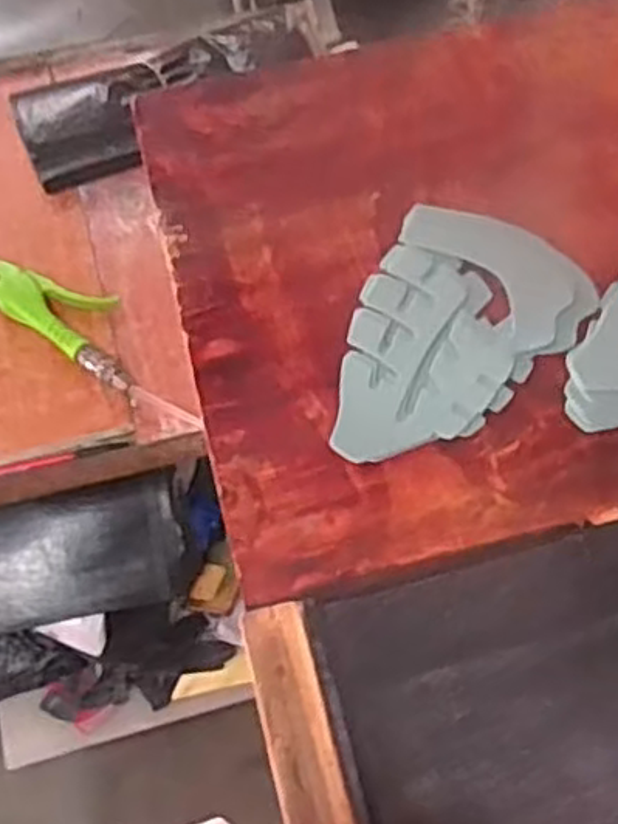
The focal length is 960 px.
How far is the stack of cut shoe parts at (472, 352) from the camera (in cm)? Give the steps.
Edge pixels: (505, 222), (357, 464)
Actual size ≈ 18.0 cm
Size in pixels = sqrt((505 - 357)^2 + (464 - 222)^2) = 284 px
Distance = focal length * actual size / size in pixels = 960 * 18.0 / 284 = 60.8 cm
